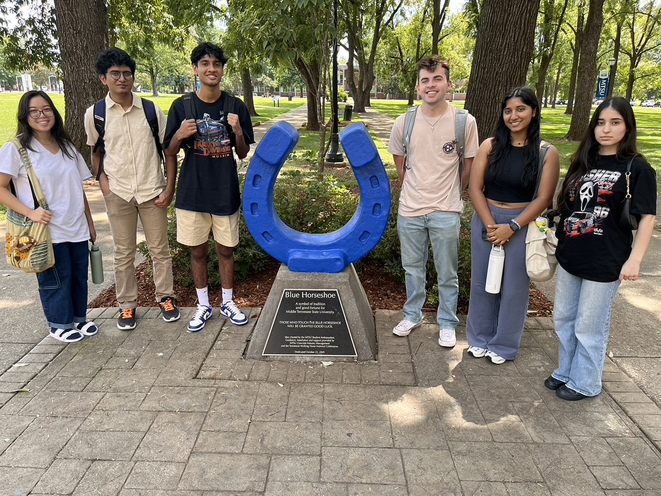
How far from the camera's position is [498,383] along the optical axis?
3.11 metres

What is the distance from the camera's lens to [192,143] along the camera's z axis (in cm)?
339

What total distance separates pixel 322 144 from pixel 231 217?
2.65 metres

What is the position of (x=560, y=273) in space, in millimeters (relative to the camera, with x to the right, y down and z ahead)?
(1381, 151, 2934)

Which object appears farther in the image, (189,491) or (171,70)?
(171,70)

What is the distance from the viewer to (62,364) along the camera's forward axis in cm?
332

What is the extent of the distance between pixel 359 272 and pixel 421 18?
102 ft

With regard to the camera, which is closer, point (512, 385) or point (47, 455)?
point (47, 455)

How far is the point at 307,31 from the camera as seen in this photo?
505cm

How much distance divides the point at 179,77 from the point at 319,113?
6953cm

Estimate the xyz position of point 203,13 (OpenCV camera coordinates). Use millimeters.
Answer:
(-3069, -5681, 11805)

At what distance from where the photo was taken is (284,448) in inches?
99.5

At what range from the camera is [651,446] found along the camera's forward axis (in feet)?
8.45

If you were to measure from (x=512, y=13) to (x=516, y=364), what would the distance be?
490cm

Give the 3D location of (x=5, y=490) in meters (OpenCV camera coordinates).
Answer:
(-1.51, 1.12, 2.26)

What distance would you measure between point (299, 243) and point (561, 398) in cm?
194

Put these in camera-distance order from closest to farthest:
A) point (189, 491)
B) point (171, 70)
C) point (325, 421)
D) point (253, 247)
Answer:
point (189, 491) < point (325, 421) < point (253, 247) < point (171, 70)

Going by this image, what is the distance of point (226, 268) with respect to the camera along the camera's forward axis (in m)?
3.85

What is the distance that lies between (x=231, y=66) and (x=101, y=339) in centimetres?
1402

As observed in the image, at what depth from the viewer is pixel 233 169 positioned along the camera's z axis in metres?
3.51

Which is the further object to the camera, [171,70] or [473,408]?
[171,70]

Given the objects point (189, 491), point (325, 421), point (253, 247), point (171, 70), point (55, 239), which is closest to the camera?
point (189, 491)

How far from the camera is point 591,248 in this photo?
268 cm
